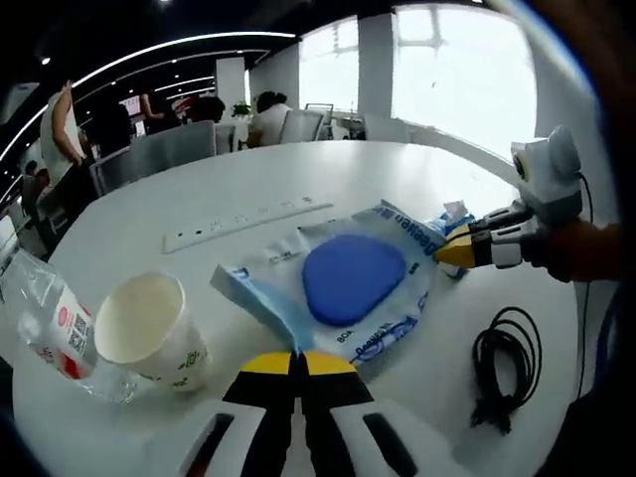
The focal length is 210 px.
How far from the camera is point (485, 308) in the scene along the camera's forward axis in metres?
0.166

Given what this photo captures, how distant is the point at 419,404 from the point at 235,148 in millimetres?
1365

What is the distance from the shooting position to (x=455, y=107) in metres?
1.345

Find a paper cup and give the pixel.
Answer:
(149, 330)

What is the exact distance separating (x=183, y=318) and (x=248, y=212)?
9.98 inches

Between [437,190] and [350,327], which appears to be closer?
[350,327]

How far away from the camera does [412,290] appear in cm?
17.7

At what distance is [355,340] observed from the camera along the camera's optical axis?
0.136m

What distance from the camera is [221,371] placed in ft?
0.466

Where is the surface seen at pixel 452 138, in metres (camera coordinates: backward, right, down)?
(-1.521, 1.396, -1.105)

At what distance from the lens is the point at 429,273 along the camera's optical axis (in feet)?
0.605

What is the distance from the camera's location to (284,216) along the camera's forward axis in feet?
1.034

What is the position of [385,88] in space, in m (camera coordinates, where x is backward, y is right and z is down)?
(-1.895, 0.895, -1.966)

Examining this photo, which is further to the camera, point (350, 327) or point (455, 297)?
point (455, 297)

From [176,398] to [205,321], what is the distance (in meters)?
0.085

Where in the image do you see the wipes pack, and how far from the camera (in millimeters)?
(361, 288), 169 millimeters

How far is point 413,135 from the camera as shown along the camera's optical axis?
1882 millimetres

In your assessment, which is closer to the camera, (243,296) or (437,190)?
(243,296)

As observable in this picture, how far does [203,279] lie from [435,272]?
0.883ft
